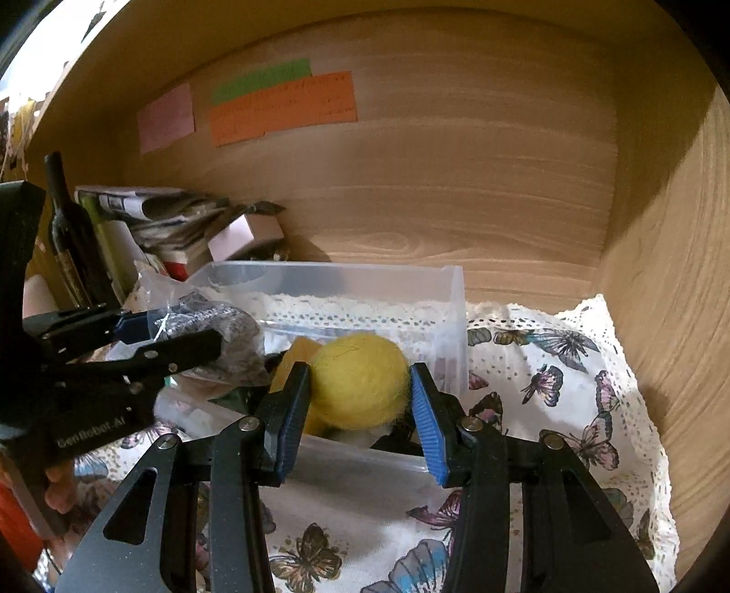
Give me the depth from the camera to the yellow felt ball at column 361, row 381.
The yellow felt ball at column 361, row 381 sits about 11 cm away.
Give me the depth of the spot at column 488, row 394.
The spot at column 488, row 394 sits about 18 cm away.
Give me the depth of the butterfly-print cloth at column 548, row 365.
The butterfly-print cloth at column 548, row 365 sits about 19 cm away.
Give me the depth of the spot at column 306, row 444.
The spot at column 306, row 444 sits about 10 cm away.
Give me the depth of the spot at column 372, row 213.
The spot at column 372, row 213 sits about 30 cm away.
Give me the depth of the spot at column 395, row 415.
The spot at column 395, row 415 sits about 11 cm away.
